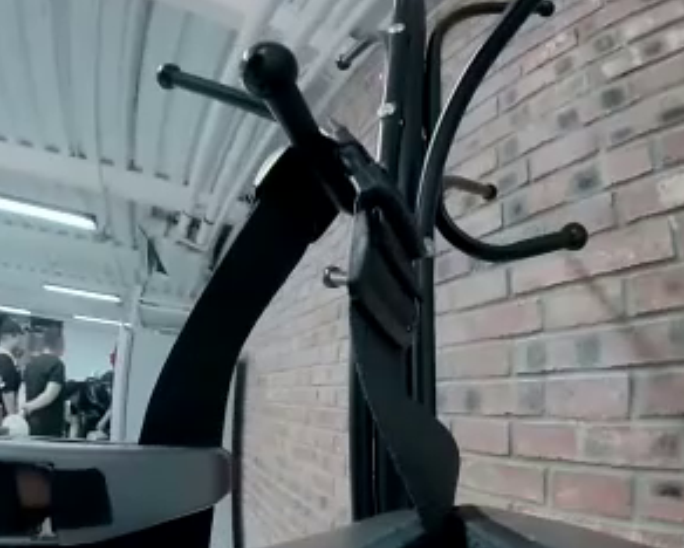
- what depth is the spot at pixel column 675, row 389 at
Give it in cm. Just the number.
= 24.1
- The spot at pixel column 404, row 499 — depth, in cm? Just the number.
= 16.5
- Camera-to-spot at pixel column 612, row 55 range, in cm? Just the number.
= 40.3
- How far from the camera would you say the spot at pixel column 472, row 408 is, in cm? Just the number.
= 48.5
